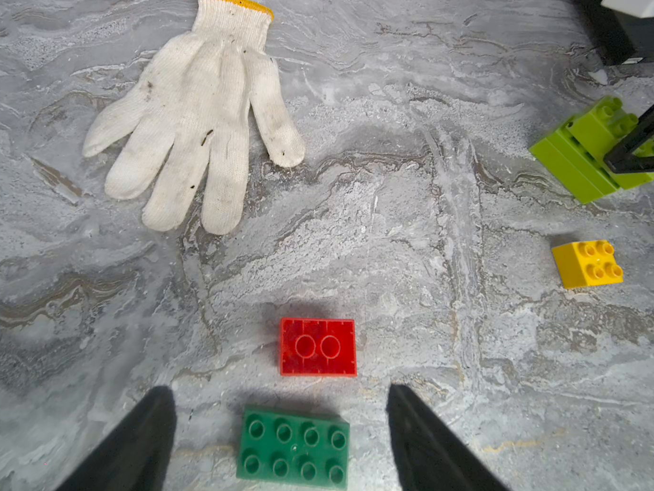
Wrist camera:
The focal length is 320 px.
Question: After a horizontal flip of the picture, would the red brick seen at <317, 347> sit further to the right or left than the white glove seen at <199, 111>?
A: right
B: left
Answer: B

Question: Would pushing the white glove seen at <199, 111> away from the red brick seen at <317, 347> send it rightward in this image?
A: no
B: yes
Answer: A

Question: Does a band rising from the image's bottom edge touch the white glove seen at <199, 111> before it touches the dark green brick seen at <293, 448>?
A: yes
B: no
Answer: B

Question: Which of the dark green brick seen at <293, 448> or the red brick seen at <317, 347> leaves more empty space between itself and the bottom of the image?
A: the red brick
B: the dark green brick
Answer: A

